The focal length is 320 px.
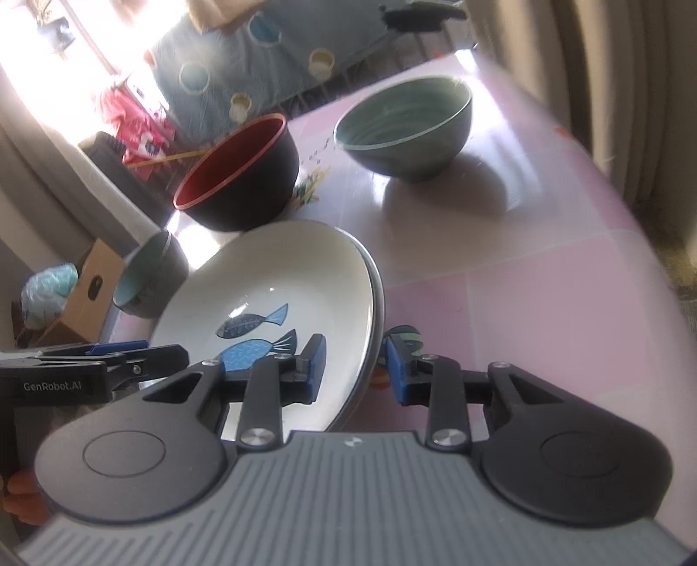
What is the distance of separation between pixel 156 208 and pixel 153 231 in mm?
550

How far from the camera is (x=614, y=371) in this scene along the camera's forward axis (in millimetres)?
128

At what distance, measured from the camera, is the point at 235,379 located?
8.6 cm

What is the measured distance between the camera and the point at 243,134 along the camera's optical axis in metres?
0.375

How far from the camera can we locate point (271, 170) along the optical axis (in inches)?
11.74

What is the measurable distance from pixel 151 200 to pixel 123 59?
48.66 inches

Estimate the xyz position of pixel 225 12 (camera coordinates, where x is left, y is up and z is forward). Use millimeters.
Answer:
(528, 1053, 959)

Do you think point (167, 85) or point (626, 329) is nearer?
point (626, 329)

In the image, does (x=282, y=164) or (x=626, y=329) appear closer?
(x=626, y=329)

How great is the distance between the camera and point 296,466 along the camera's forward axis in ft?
0.158

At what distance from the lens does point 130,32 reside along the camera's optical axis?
4.302 ft

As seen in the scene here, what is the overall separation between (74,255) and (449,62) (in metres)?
1.554

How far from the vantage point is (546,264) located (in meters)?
0.188

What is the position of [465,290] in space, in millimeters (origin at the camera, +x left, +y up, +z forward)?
(-73, -14, 206)

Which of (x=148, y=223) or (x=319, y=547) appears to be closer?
(x=319, y=547)

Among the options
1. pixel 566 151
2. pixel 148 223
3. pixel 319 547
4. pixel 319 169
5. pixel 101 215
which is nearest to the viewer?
pixel 319 547

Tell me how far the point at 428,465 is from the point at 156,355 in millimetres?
195

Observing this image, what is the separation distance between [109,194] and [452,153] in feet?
4.439

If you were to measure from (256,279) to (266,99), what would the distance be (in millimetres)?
1849

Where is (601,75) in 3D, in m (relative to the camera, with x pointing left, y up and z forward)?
(-0.440, 0.343, 0.377)

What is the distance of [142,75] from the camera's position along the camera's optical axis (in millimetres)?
1610

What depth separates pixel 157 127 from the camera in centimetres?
196.1

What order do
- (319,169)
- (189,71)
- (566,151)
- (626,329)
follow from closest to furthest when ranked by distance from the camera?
(626,329) → (566,151) → (319,169) → (189,71)
